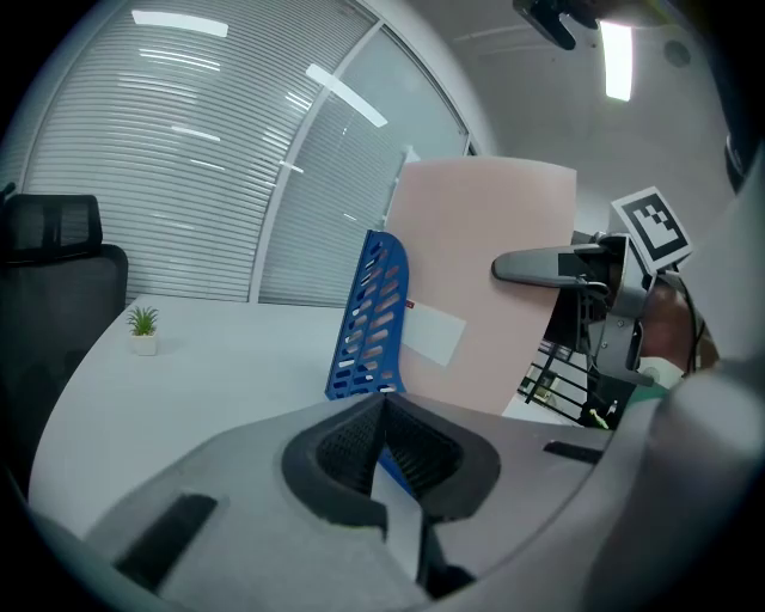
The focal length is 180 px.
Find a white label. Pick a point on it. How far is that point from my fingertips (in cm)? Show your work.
Where the fingertips would meet: pixel (394, 387), depth ≈ 11.0 cm
White label: pixel (433, 336), depth ≈ 19.8 cm
Forward = object depth − fingertip depth = 19.8 − 11.0 = 8.8 cm
Right of the fingertips ≈ 4.9 cm
Down from the fingertips ≈ -1.8 cm
Distance = √(forward² + right² + down²) = √(8.8² + 4.9² + (-1.8)²) = 10.2 cm
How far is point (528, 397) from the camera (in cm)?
137.6
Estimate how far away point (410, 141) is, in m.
0.820
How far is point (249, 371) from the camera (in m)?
0.306
